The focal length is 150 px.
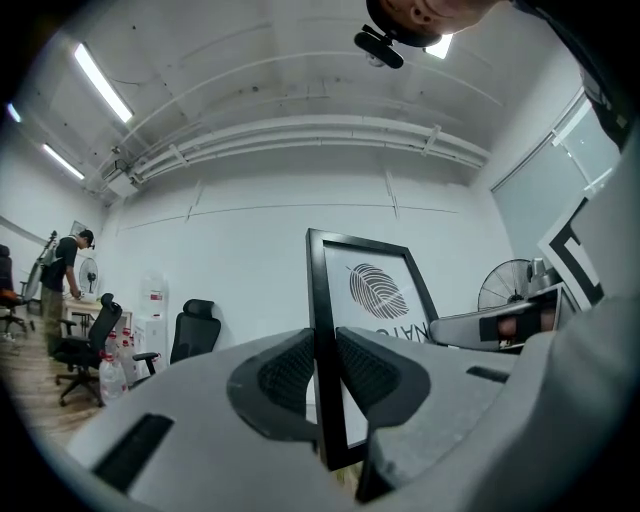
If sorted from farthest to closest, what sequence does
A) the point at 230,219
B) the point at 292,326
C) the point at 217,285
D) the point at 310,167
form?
the point at 310,167 > the point at 230,219 > the point at 217,285 > the point at 292,326

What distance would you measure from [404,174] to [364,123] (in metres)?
0.84

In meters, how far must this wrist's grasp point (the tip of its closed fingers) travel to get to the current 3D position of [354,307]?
0.03

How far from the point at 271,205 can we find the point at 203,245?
90.8cm

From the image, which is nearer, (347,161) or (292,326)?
(292,326)

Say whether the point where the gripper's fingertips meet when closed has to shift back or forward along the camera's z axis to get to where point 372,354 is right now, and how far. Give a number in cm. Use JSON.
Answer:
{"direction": "back", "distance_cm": 4.2}

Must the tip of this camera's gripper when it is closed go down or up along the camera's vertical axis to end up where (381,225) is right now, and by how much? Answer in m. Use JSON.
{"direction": "up", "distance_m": 0.348}

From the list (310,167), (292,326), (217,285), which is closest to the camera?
(292,326)

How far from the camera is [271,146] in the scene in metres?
1.38

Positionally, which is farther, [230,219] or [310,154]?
[310,154]

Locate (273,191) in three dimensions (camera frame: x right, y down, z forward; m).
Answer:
(-0.541, -0.731, 1.609)

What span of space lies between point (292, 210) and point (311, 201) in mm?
222

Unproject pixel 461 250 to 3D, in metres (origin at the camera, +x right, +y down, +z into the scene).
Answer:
(1.534, -0.052, 1.293)

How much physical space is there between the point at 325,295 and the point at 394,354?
7.3cm

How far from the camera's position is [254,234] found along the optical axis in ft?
4.78

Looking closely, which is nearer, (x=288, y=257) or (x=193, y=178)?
(x=288, y=257)

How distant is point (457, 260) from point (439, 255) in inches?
9.66

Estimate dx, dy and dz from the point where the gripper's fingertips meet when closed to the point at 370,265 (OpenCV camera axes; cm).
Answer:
(4.5, -4.2, 4.7)

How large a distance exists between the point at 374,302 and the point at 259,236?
1.49 m

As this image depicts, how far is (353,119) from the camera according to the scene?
110.0cm

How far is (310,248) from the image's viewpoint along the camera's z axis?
14.4 centimetres

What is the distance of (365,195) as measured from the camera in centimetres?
153.3

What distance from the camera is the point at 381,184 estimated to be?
62.01 inches

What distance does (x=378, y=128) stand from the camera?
1202 millimetres

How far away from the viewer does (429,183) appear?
156.8 cm

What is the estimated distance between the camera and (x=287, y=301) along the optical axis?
49.33 inches

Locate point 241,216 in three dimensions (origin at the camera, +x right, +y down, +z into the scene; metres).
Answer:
(-0.878, -0.430, 1.532)
